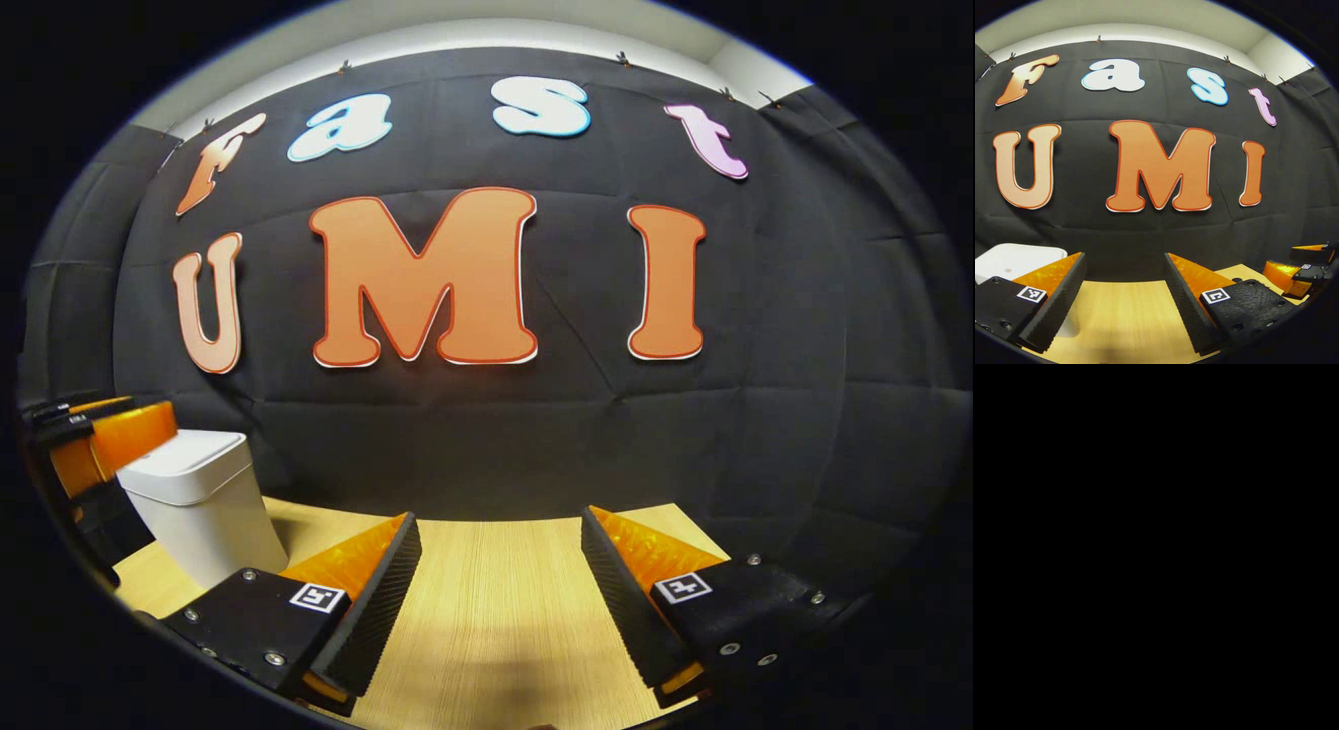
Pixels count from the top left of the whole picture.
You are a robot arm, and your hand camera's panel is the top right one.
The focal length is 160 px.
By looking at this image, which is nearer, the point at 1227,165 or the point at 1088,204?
the point at 1088,204

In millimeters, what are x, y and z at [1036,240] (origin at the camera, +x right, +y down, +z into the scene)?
(-384, 222, 391)

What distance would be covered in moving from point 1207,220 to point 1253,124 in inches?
18.97

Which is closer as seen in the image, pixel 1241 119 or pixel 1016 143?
pixel 1016 143

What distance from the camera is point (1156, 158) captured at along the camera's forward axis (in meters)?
0.455

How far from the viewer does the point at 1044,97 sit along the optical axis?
385 mm

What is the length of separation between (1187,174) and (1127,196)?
0.611 feet

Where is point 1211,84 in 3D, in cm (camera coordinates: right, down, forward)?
(23.8, -42.5, 50.1)

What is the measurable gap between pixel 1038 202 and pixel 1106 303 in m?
0.398

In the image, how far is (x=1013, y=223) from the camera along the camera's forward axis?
362 mm

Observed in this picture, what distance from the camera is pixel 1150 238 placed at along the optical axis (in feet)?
1.587

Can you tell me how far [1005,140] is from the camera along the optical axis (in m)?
0.348

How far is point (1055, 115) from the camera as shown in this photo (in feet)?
1.298

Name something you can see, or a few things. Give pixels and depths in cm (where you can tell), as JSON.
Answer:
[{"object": "black cloth wall", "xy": [1124, 237], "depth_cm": 46.9}, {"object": "white garbage bin", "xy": [1012, 263]}]

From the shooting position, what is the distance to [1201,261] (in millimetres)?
528

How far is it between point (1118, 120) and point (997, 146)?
1.466ft

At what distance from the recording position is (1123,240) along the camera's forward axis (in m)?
0.469
